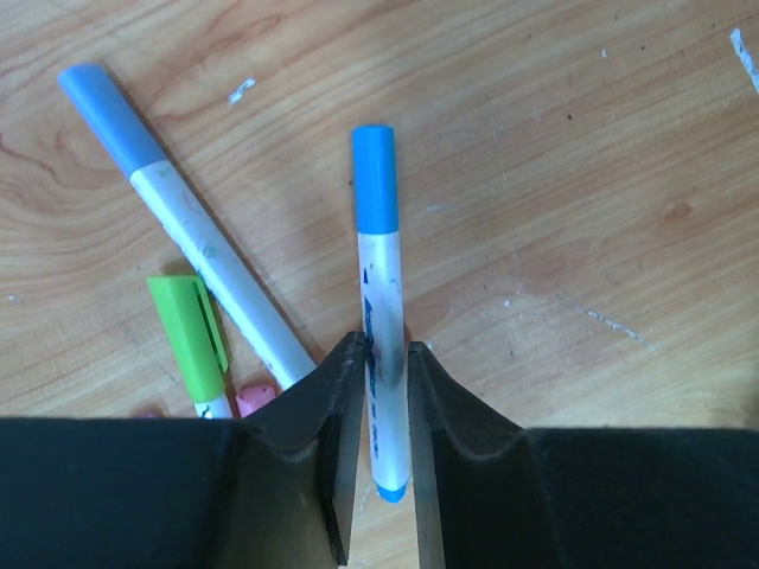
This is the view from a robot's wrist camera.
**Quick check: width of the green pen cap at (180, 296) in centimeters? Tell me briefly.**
1.5 cm or so.

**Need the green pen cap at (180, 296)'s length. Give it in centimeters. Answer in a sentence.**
I'd say 4.0 cm.

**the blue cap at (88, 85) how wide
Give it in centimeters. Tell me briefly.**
Just about 1.2 cm.

